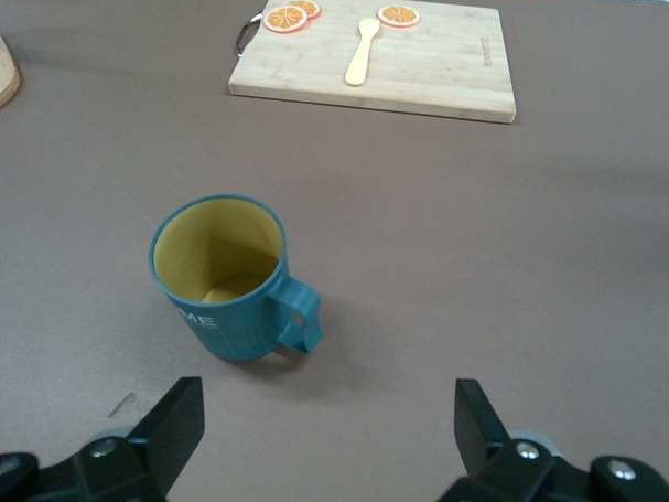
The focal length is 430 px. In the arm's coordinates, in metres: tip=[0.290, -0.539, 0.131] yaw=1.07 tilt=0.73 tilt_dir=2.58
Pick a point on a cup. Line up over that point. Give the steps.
Cup: at (218, 264)
Spot straight below the gripper: (332, 467)
Gap right in the picture: about -0.090 m
Gap up in the picture: about 0.137 m
Picture right, in the arm's axes = (cos(yaw), sin(yaw)) = (cos(1.07), sin(1.07)) = (0.480, 0.877)
Picture up, in the arm's axes = (-sin(yaw), cos(yaw)) = (-0.877, 0.480)
Move = gap right * picture right + gap up * picture up = -0.090 * (0.480, 0.877) + 0.137 * (-0.877, 0.480) = (-0.163, -0.013) m
Target = tip + move = (0.290, -0.539) + (-0.163, -0.013) = (0.127, -0.552) m
Length of the move = sqrt((-0.163)^2 + (-0.013)^2) = 0.164 m
Lined up already (within 0.02 m)? 0.164 >= 0.02, so no
